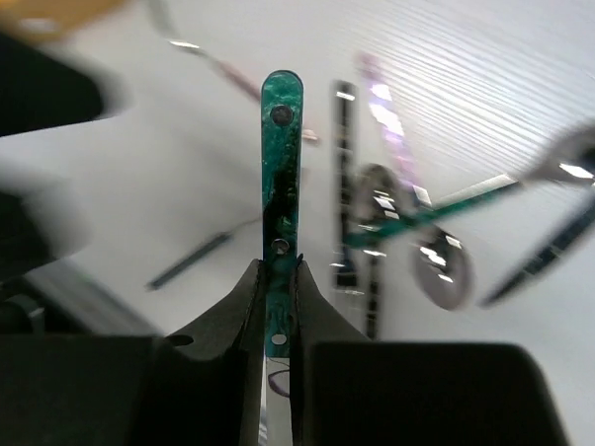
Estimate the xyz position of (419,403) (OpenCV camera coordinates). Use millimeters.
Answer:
(10, 15, 31)

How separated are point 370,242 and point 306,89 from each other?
142 millimetres

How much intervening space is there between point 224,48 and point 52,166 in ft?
0.846

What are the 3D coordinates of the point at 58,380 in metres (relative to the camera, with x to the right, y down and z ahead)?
(-0.020, 0.013, 0.032)

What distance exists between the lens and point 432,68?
0.297 meters

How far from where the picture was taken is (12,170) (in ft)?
1.563

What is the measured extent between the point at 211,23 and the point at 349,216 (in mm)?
221

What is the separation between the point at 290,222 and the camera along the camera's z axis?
0.432ft

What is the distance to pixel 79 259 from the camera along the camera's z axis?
45.5 centimetres

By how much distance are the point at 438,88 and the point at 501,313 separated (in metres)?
0.182

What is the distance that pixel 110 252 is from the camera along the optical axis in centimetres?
43.5

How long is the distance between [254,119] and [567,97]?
24.4cm

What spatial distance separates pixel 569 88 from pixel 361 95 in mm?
147

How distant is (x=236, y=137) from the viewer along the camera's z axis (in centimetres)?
36.2

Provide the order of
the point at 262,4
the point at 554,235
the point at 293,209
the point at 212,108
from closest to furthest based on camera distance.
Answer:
the point at 293,209 → the point at 554,235 → the point at 262,4 → the point at 212,108

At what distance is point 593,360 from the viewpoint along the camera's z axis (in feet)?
0.926

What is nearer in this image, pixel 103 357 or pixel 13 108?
pixel 103 357

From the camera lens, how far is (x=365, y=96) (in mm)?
316

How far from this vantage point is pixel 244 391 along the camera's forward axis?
68 millimetres

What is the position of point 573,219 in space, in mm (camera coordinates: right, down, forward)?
(199, -2, 276)

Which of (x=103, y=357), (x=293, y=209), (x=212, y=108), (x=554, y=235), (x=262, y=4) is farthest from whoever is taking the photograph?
(x=212, y=108)

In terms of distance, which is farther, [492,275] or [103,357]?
[492,275]
